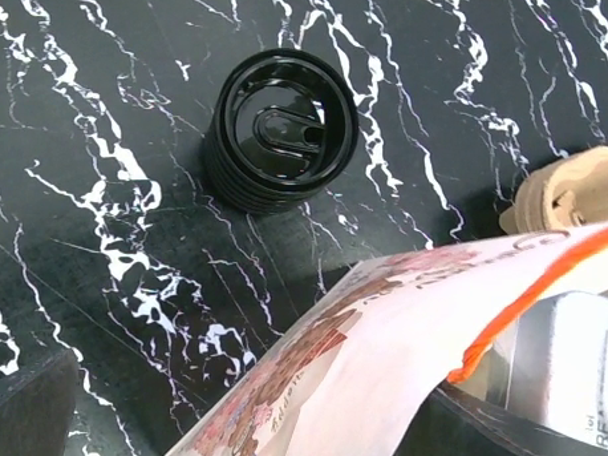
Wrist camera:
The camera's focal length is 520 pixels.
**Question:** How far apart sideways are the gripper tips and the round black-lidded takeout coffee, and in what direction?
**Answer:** Best guess: 0.028 metres to the right.

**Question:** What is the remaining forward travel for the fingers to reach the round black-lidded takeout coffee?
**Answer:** Something like 0.212 metres.

